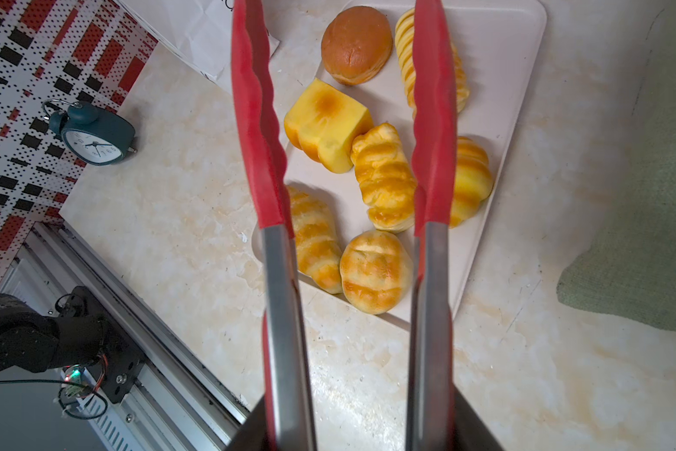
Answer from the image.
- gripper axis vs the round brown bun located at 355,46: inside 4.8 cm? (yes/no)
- no
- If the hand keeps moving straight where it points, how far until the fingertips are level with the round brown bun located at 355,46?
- 36 cm
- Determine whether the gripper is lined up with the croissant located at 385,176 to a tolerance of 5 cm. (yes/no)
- yes
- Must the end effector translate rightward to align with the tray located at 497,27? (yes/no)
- yes
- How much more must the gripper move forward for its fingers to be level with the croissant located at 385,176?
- 24 cm
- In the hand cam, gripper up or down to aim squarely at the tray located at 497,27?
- up
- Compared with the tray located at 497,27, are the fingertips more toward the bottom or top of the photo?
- bottom
